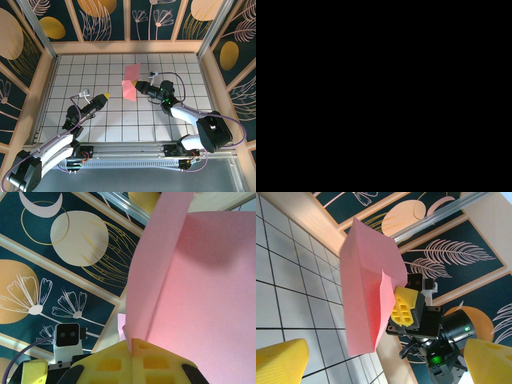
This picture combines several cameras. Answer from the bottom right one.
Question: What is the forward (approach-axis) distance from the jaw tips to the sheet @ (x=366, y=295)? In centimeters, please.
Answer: About 11.1 cm.

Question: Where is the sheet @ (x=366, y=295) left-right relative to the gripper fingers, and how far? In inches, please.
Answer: 1.0 in to the left.

